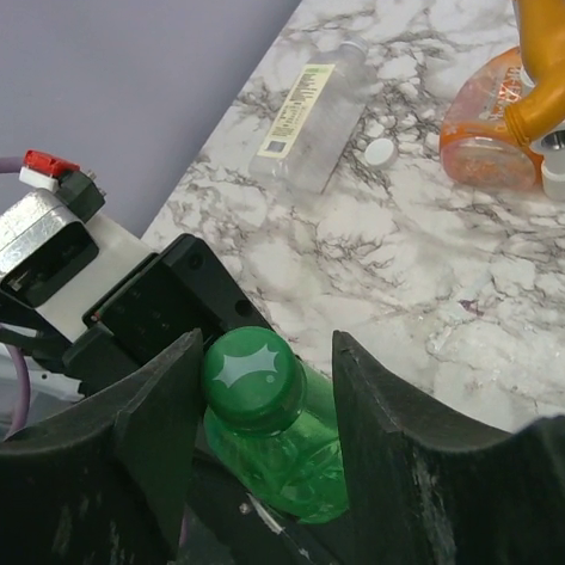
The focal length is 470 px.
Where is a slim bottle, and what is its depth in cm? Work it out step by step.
Location: (298, 155)
Edges: (287, 98), (352, 131)
Span in the image = sqrt((352 - 287)**2 + (131 - 98)**2) = 73 px
Real span ~ 9.6 cm
Depth = focal length * real span / span in the image = 470 * 9.6 / 73 = 61.8 cm
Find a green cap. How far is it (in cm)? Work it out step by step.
Location: (255, 382)
Edges: (254, 327), (254, 433)
Span in the image = 433 - 327 = 106 px
Real span ~ 3.0 cm
Depth = focal length * real span / span in the image = 470 * 3.0 / 106 = 13.3 cm
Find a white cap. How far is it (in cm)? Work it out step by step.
Location: (380, 155)
Edges: (364, 153), (397, 153)
Span in the image = 397 - 364 = 33 px
Real span ~ 4.0 cm
Depth = focal length * real span / span in the image = 470 * 4.0 / 33 = 57.0 cm
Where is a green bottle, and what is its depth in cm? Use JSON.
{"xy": [271, 416], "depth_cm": 13.1}
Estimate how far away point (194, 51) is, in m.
0.752
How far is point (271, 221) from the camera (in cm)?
64.8
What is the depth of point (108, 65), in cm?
67.3
